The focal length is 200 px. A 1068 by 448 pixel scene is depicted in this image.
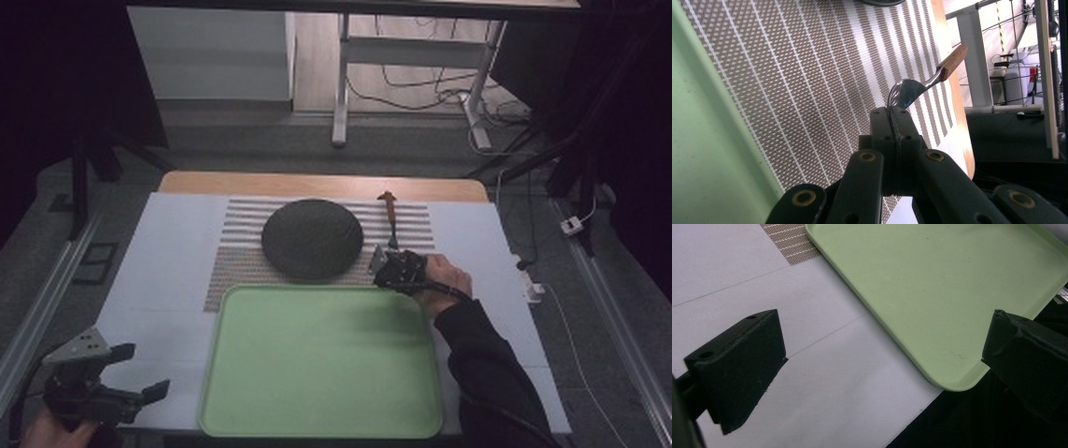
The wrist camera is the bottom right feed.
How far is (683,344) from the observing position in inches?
6.28

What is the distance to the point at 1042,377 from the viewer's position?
6.2cm

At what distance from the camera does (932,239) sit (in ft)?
0.956

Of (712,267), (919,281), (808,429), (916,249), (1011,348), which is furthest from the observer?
(916,249)

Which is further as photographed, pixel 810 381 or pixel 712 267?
pixel 712 267

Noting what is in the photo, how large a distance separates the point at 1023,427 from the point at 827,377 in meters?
0.197

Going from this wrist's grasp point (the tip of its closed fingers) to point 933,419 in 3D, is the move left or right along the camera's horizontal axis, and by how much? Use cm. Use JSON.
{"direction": "right", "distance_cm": 5.1}

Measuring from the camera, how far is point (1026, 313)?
267mm

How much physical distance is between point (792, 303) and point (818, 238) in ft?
0.317

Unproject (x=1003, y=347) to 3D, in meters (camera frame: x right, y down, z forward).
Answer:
(0.051, 0.004, 0.077)

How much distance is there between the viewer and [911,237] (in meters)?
0.282

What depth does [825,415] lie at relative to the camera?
161mm

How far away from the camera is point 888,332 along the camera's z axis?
0.204m

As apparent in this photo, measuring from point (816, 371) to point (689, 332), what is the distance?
0.355ft

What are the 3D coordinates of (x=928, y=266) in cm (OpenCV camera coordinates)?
(7.6, -9.1, 26.4)

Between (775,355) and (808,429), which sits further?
(808,429)

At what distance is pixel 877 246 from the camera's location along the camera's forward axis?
25.9cm

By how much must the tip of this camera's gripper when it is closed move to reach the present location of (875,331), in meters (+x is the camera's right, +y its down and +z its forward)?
(0.000, 0.000, 0.099)

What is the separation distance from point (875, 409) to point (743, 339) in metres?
0.131

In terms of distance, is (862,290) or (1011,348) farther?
(862,290)

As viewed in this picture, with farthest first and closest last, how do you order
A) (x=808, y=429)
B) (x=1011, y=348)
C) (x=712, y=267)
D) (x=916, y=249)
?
1. (x=916, y=249)
2. (x=712, y=267)
3. (x=808, y=429)
4. (x=1011, y=348)

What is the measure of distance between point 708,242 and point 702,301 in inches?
2.95

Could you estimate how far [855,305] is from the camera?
0.215 m

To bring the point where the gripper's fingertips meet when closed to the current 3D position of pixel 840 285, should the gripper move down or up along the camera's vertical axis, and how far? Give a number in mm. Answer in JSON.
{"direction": "up", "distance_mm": 50}

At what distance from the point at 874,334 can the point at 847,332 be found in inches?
1.04

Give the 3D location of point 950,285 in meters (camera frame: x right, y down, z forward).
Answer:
(0.103, -0.064, 0.257)

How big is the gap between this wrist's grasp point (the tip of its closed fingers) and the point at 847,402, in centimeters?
8.9
